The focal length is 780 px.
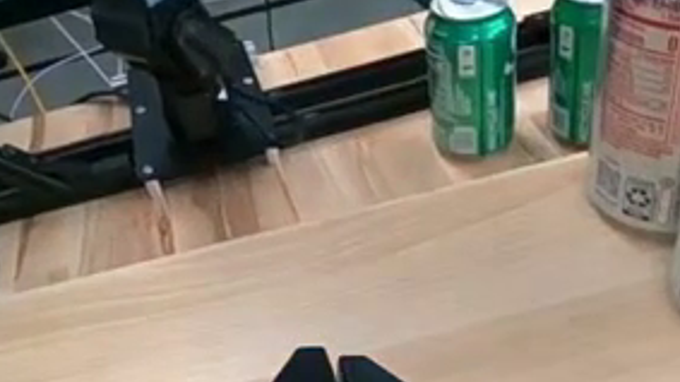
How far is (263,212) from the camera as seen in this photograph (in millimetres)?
624

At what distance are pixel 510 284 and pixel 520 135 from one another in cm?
35.5

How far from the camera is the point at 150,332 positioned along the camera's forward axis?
1.074 feet

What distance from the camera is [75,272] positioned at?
595mm

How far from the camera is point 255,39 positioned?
2724 millimetres

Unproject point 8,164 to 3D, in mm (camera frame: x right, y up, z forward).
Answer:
(-282, 23, 643)

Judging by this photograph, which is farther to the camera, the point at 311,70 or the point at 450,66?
the point at 311,70

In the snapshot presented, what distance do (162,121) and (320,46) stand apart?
0.691 feet

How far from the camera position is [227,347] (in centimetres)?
31.5

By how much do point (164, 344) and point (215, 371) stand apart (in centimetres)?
2.9

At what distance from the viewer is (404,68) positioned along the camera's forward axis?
0.742 meters

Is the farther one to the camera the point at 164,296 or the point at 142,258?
the point at 142,258

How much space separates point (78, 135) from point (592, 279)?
0.579 metres

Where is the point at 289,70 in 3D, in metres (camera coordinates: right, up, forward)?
(-0.053, 0.121, 0.802)

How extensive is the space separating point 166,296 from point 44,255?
1.040ft

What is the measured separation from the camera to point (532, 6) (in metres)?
0.836

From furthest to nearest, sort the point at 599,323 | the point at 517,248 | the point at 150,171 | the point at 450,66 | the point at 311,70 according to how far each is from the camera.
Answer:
the point at 311,70 > the point at 150,171 > the point at 450,66 > the point at 517,248 > the point at 599,323

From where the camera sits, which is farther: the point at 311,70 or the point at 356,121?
the point at 311,70

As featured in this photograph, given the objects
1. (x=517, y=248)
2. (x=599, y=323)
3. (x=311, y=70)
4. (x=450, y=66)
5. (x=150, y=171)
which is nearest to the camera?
(x=599, y=323)

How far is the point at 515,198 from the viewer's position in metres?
0.365

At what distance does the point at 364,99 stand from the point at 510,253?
397 mm

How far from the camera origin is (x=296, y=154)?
68.2 centimetres

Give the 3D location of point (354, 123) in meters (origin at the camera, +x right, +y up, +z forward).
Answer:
(0.011, 0.059, 0.703)
